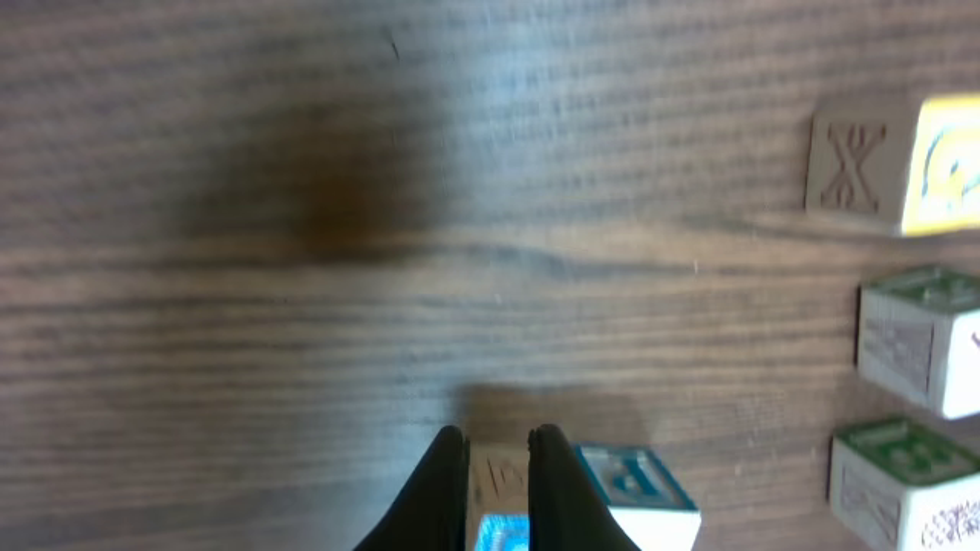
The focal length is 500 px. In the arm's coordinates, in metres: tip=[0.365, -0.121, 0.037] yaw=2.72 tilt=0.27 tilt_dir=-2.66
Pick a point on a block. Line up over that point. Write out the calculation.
Block: pixel (893, 178)
Going straight down, the gripper lands at: (462, 360)
Offset right in the picture ~ 0.098 m
Offset up in the picture ~ 0.051 m
Picture right, in the arm's axes = (cos(yaw), sin(yaw)) = (cos(2.72), sin(2.72)) = (-0.912, 0.409)
Picture up, in the arm's axes = (-sin(yaw), cos(yaw)) = (-0.409, -0.912)
Move = offset right * picture right + offset up * picture up = 0.098 * (-0.912, 0.409) + 0.051 * (-0.409, -0.912) = (-0.110, -0.006) m
Target = tip + move = (0.365, -0.121) + (-0.110, -0.006) = (0.255, -0.127) m
Length of the move = sqrt((-0.110)**2 + (-0.006)**2) = 0.110 m
Lined up before the move (within 0.02 m)? 0.110 >= 0.02, so no
